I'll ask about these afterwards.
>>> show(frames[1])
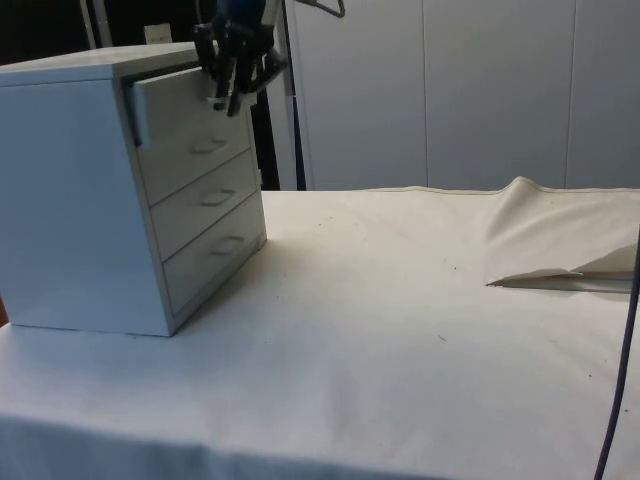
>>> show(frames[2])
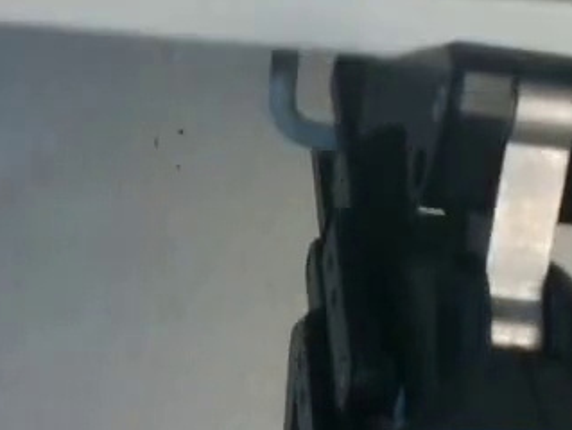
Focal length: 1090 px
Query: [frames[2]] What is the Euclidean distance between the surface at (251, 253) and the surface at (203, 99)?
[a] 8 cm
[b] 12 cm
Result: a
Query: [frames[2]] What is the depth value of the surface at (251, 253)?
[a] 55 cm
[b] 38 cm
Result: a
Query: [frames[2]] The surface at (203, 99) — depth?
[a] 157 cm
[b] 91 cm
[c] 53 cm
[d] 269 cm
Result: c
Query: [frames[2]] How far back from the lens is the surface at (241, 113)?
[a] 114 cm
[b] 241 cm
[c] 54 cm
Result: c
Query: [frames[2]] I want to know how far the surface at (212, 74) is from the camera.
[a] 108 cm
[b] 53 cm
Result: b
